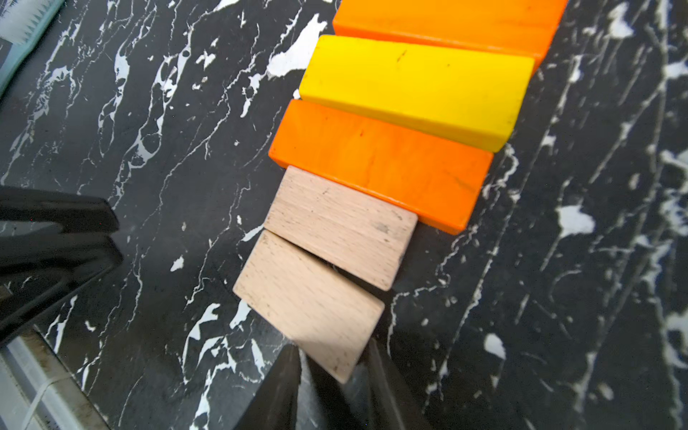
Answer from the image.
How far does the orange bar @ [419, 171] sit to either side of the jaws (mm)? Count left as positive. -32
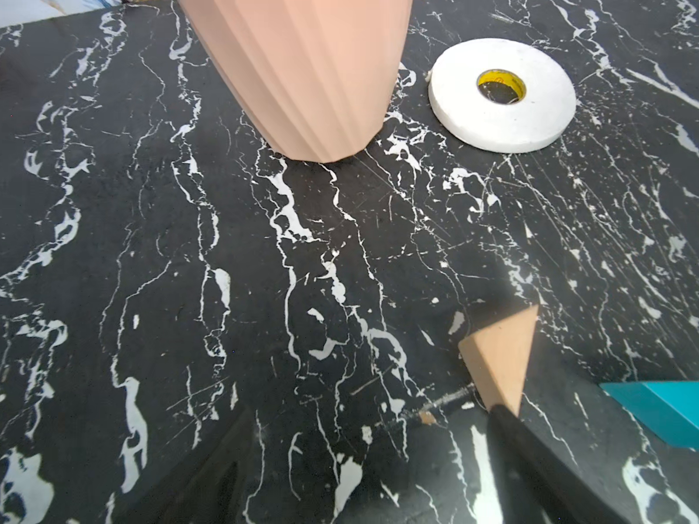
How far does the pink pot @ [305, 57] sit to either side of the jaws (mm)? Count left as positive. 31
